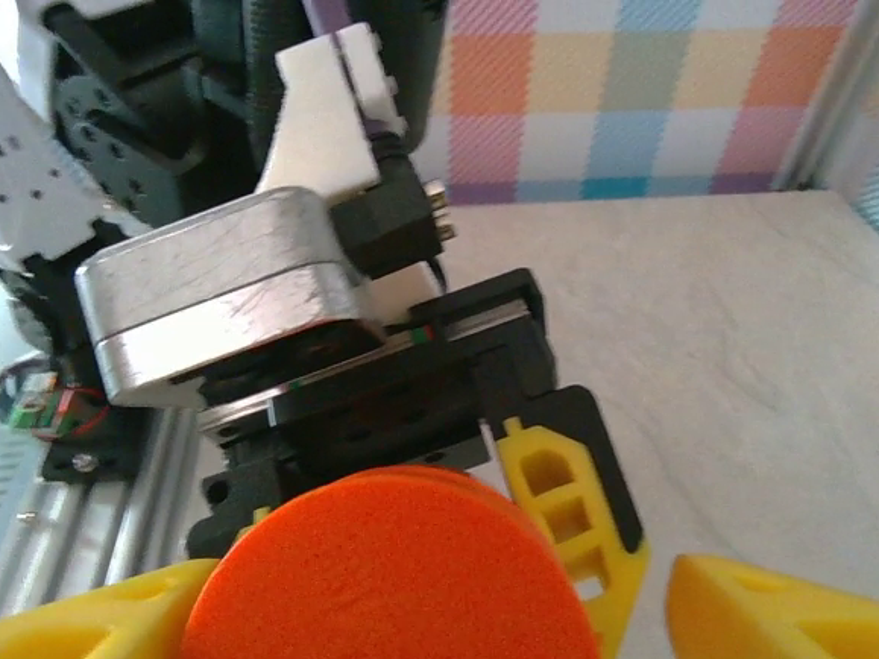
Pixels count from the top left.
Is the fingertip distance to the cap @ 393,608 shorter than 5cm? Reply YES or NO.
YES.
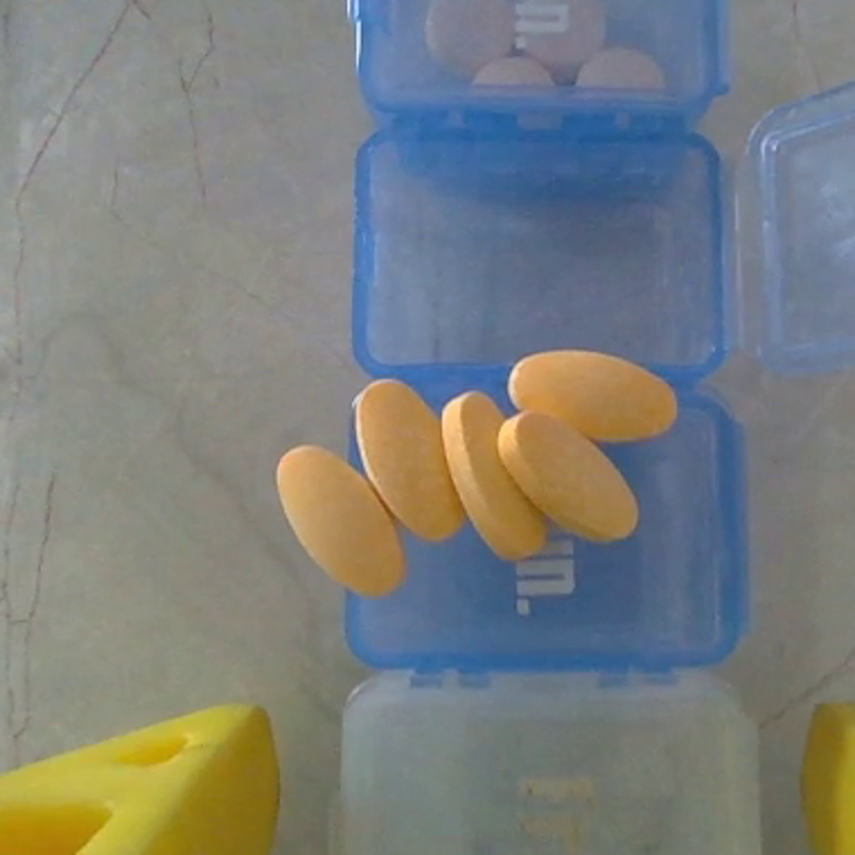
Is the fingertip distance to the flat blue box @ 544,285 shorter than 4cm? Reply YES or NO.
NO.
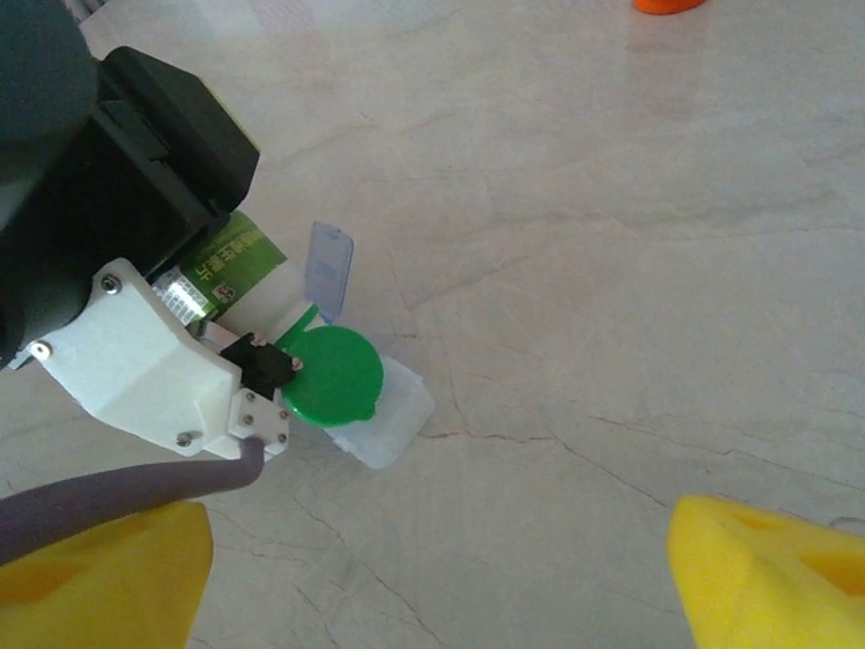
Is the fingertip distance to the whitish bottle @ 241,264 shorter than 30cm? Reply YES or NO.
YES.
